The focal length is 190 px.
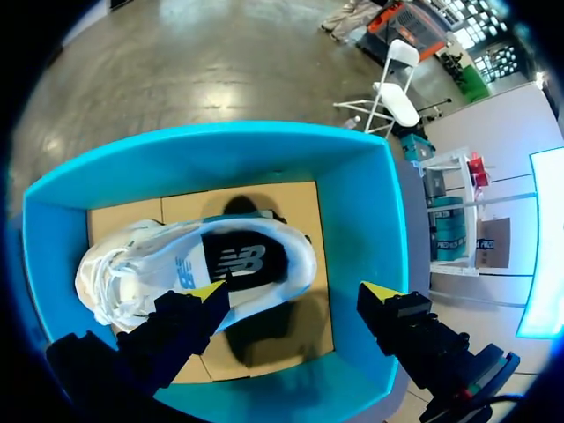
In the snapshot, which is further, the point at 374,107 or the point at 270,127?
the point at 374,107

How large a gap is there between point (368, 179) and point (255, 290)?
0.491 feet

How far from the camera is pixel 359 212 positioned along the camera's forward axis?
0.599ft

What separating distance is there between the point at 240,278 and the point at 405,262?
0.158m

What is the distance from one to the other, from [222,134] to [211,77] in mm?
1395

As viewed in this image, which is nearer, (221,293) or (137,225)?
(221,293)

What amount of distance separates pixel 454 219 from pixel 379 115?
0.886m

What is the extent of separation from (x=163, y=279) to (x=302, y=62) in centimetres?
184.2

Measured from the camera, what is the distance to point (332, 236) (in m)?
0.236

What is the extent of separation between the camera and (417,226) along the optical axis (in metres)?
0.356

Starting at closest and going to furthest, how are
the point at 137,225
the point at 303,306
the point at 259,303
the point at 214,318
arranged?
the point at 214,318, the point at 259,303, the point at 137,225, the point at 303,306

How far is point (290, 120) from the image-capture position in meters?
1.135

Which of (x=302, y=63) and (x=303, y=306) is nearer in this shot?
(x=303, y=306)

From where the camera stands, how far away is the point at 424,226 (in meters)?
0.369

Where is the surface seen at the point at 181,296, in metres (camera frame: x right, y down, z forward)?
(-0.057, 0.040, 0.074)

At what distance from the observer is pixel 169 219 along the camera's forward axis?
0.620 ft

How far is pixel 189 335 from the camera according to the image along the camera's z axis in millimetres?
59

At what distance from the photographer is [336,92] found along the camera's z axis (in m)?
1.318

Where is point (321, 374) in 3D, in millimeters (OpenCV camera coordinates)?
(40, 236, 200)

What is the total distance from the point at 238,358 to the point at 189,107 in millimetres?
1285

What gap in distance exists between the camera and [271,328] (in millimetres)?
223

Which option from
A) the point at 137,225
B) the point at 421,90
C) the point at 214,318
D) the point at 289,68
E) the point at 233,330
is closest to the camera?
the point at 214,318

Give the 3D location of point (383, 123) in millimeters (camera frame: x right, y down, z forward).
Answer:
(874, -909, 1500)
